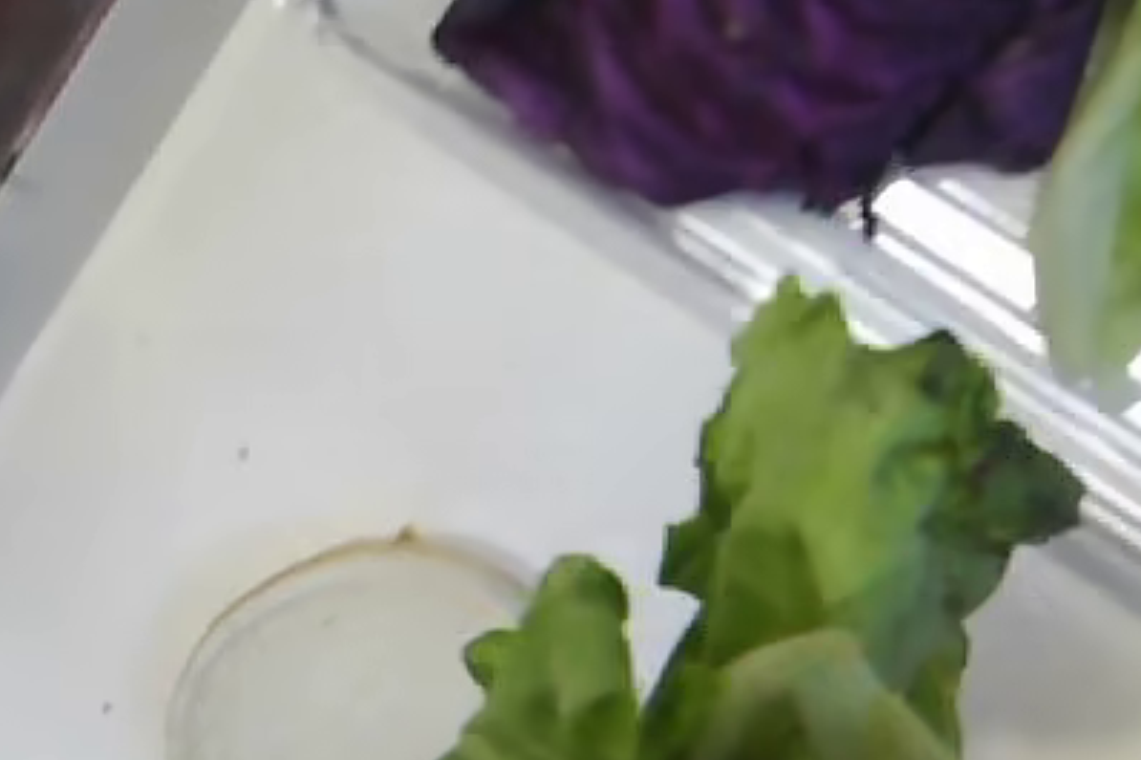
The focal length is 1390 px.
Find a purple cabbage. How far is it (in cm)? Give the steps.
Position in the image: (721, 27)
Opposite edges: (437, 35), (1093, 35)
Span in the image = 1093 - 437 = 656 px
Physical span ~ 11.9 cm
Depth = focal length * physical span / span in the image = 1390 * 11.9 / 656 = 25.2 cm
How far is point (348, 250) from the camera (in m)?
0.285
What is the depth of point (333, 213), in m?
0.285
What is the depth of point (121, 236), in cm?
29.2
